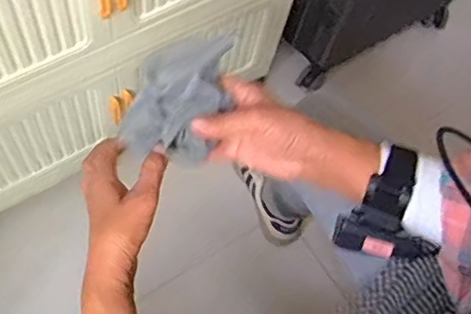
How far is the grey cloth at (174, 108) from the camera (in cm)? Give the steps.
Opposite edges: (229, 34), (173, 159)
Physical size: about 12.6 cm
Apparent size = sqrt((229 - 173)^2 + (159 - 34)^2) = 137 px
Focal length: about 540 px
Distance from the camera = focal length * physical size / apparent size = 540 * 12.6 / 137 = 49.7 cm
